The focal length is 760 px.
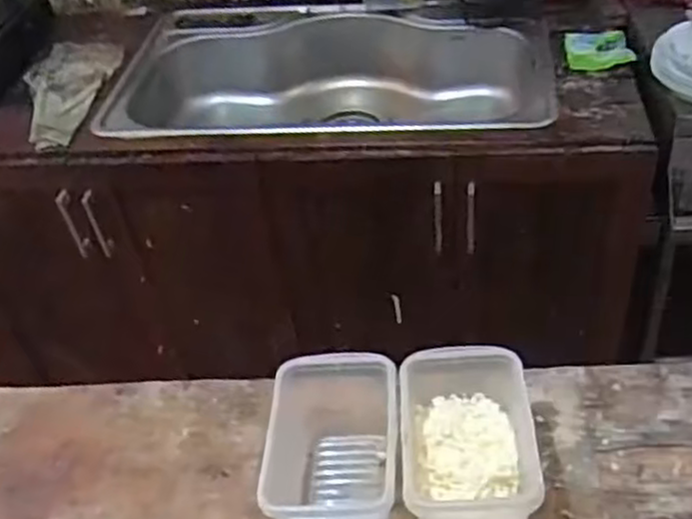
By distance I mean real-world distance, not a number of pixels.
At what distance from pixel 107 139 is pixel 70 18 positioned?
593 mm

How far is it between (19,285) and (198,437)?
3.200 feet

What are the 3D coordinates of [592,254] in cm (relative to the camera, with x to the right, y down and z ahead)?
(43.4, -1.0, 131.8)

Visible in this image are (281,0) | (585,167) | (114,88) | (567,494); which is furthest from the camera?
(281,0)

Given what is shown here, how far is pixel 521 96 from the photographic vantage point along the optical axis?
1.439 m

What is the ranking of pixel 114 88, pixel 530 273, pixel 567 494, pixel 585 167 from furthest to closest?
pixel 114 88 > pixel 530 273 > pixel 585 167 > pixel 567 494

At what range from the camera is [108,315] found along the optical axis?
1579 millimetres

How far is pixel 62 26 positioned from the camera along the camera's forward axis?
1.792 m

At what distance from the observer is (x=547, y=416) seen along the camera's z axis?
0.714m

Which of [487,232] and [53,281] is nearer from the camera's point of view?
[487,232]

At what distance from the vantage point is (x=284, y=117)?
1.708 metres

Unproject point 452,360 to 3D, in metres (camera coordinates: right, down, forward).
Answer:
(0.095, 0.090, 0.675)

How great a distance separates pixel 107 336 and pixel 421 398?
42.15 inches

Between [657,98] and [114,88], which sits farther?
[114,88]

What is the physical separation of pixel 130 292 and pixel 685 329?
1.083 m

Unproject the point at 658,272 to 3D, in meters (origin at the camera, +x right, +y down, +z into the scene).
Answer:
(0.580, 0.025, 1.382)

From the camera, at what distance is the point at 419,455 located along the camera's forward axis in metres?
0.647

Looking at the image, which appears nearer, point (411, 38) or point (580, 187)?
point (580, 187)

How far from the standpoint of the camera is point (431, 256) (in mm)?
1404

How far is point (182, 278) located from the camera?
4.959 ft

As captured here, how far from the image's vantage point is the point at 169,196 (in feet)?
4.541

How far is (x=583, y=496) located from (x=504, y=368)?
0.424 feet

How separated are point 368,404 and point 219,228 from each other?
76.0cm
